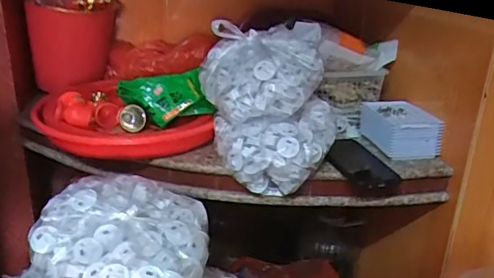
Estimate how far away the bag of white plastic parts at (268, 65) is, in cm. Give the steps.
Edges: (200, 71), (324, 71)
True size ~ 18.8 cm
Size in pixels = 324 - 200 = 124 px
Focal length ~ 470 px
Depth = focal length * true size / size in pixels = 470 * 18.8 / 124 = 71.3 cm
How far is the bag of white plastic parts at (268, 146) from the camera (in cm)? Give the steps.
Edges: (215, 137), (336, 137)
True size ~ 18.6 cm
Size in pixels = 336 - 215 = 121 px
Depth = focal length * true size / size in pixels = 470 * 18.6 / 121 = 72.2 cm
